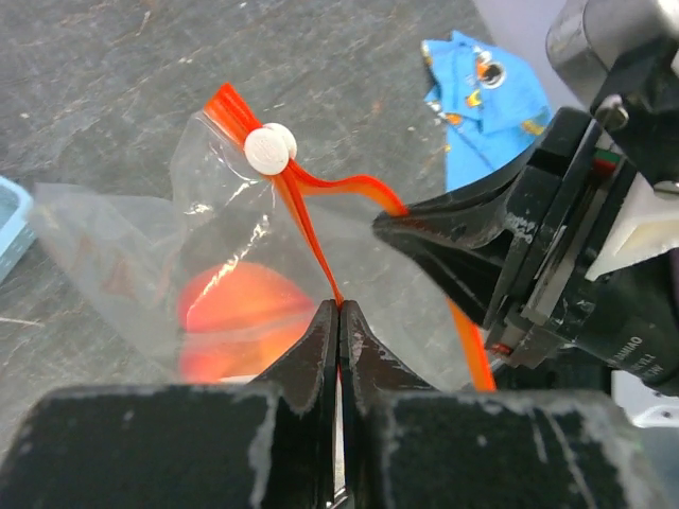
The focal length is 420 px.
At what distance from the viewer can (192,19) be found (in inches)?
18.27

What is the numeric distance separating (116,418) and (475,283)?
0.17 m

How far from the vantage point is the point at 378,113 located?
0.54 meters

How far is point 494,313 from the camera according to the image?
0.16 m

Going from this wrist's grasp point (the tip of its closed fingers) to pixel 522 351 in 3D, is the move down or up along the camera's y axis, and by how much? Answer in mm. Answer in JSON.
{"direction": "down", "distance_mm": 19}

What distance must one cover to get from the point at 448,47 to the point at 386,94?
135mm

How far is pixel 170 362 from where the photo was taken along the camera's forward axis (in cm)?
39.5

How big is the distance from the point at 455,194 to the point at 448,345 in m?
0.37

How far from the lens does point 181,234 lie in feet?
1.37

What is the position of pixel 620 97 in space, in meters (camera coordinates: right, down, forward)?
(0.046, -0.027, 0.069)

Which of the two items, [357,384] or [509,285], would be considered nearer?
[357,384]

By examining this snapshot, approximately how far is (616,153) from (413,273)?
0.40 m

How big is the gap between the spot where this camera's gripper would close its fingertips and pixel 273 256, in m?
0.31

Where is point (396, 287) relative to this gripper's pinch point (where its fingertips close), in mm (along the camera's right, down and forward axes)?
(64, 22, 357)

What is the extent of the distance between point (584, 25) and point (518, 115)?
579 millimetres

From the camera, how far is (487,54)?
585 mm

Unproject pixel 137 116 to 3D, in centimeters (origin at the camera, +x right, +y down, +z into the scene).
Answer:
(-21.5, -14.2, 42.3)

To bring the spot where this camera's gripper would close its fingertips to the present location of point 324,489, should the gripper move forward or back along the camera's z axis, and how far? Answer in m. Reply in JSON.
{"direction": "back", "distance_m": 0.081}

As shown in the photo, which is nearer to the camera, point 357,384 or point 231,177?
point 357,384

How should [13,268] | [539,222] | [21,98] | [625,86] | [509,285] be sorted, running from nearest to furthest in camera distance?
1. [625,86]
2. [539,222]
3. [509,285]
4. [13,268]
5. [21,98]

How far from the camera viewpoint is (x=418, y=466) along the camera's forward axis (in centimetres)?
3.0

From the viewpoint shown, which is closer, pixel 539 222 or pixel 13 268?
pixel 539 222

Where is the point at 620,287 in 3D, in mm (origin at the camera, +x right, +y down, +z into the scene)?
(85, 11, 127)

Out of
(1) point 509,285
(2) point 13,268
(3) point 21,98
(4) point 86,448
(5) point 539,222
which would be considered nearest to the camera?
(4) point 86,448

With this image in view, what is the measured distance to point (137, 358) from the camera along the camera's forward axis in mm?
385

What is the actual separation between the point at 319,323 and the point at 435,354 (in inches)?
16.73

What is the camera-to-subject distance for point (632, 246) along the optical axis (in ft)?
0.33
